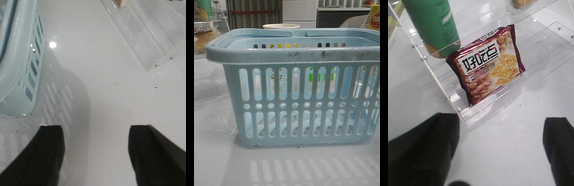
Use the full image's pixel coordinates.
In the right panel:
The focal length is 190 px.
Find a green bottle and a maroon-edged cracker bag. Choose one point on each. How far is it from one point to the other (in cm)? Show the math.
Green bottle: at (432, 25), depth ≈ 30.5 cm
Maroon-edged cracker bag: at (486, 64), depth ≈ 36.1 cm
Difference across the image ≈ 9.8 cm
Depth difference = 36.1 - 30.5 = 5.6 cm
Distance = sqrt(difference across the image^2 + depth difference^2) = sqrt(9.8^2 + 5.6^2) = 11.3 cm
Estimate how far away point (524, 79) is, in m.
0.450
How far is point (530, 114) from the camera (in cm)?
39.8
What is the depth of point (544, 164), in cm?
33.9
